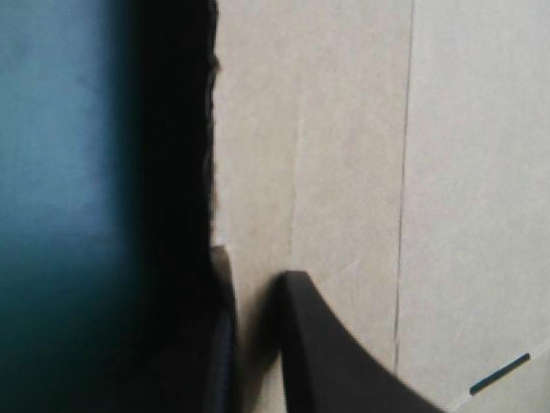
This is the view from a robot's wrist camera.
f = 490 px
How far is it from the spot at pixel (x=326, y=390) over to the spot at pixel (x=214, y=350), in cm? 2.1 centimetres
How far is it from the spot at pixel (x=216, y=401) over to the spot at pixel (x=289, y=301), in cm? 3.4 centimetres
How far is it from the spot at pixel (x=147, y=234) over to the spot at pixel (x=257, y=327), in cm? 3.4 centimetres
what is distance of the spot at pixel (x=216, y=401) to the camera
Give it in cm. Close to 7.0 centimetres.
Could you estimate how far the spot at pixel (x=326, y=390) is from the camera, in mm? 72 millimetres or so.
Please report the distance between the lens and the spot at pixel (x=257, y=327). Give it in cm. Maybe 11.3 centimetres.
